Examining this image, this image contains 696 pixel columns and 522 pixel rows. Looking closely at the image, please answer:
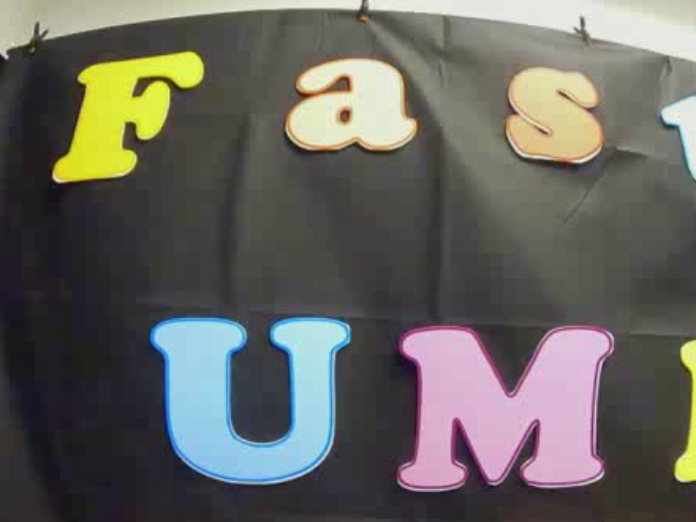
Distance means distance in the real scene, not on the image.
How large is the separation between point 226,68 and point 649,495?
1.214 metres

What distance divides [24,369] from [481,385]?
0.836 metres

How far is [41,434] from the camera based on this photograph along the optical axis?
2.550ft

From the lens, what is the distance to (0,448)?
741 mm

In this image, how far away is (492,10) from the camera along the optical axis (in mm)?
990

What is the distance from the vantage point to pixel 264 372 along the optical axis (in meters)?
0.798

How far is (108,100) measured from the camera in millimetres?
924

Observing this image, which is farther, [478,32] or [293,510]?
[478,32]

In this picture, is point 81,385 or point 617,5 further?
point 617,5

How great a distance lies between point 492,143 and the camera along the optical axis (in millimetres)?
874

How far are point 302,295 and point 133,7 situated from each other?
3.068ft

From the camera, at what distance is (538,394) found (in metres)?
0.740

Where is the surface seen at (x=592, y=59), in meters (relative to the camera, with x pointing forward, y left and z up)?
(0.927, -0.511, 0.517)

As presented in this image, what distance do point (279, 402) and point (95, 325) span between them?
1.213 ft

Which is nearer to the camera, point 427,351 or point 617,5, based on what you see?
point 427,351

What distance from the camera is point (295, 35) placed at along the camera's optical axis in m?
0.948

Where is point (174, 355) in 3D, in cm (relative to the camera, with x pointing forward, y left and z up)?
(80.6, 29.5, -17.3)

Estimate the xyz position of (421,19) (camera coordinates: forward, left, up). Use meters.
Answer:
(0.956, -0.145, 0.588)

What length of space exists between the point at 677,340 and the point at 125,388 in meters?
0.978

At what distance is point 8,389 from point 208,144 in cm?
65.3

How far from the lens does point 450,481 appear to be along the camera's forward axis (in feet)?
2.400
